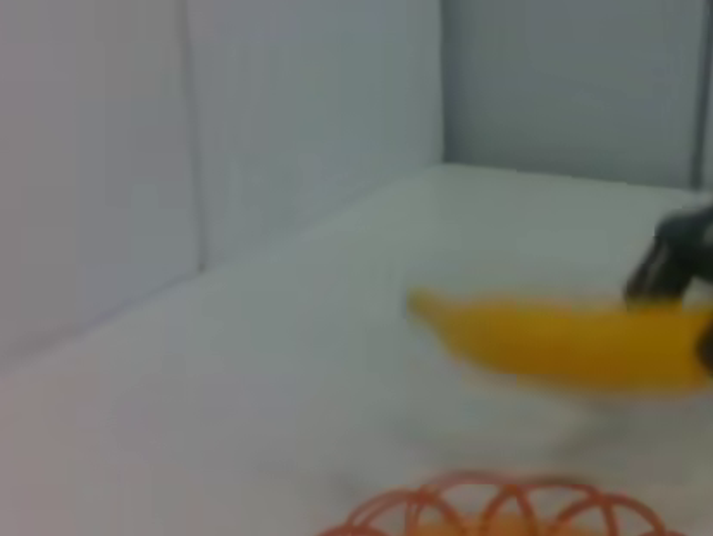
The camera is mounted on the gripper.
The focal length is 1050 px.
In terms of distance to the camera, which is greater: the surface at [691, 159] or the surface at [305, 250]?
The surface at [691, 159].
Please identify which of the surface at [524, 402] and the surface at [424, 512] is nearest the camera.
The surface at [424, 512].
Let me know the depth of the surface at [119, 123]. Round it.
66 cm.
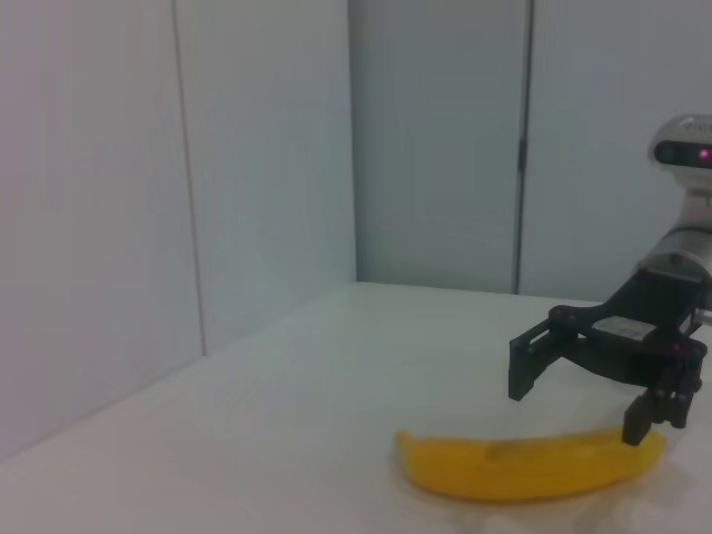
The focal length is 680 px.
In terms of distance to the camera, which is greater: the surface at [310, 376] or the surface at [458, 490]?
The surface at [310, 376].
Please identify which of the surface at [233, 279] and the surface at [506, 124] is nearest the camera.
The surface at [233, 279].
Let me know the depth of the surface at [427, 208]. Round it.
100 cm.
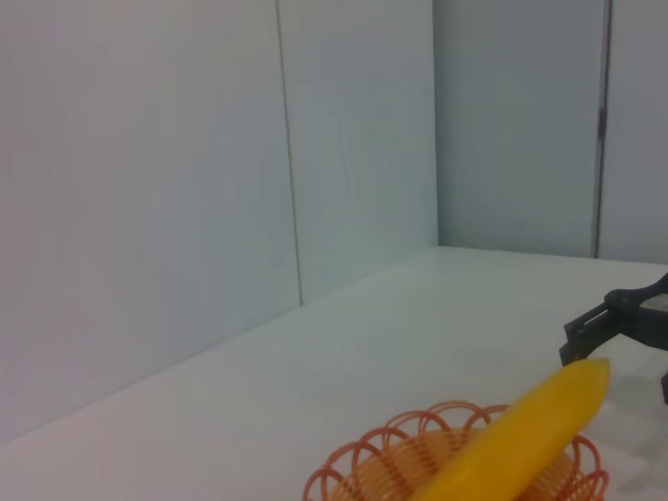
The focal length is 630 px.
In terms of distance to the camera, which is greater: the surface at [534, 360] or the surface at [55, 114]?
The surface at [534, 360].
Please identify which of the surface at [410, 398] and the surface at [479, 74] is nearest the camera.
The surface at [410, 398].
Let me know the depth of the surface at [94, 31]. Round it.
54 cm.
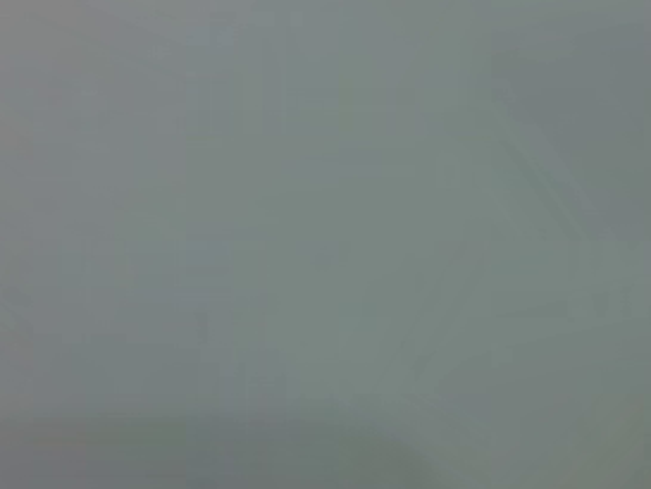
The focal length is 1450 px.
In terms of distance to the camera, which is greater: the surface at [327, 325] or the surface at [566, 175]?
The surface at [566, 175].
Let me know the depth of the surface at [225, 311]. Round it.
32 cm.
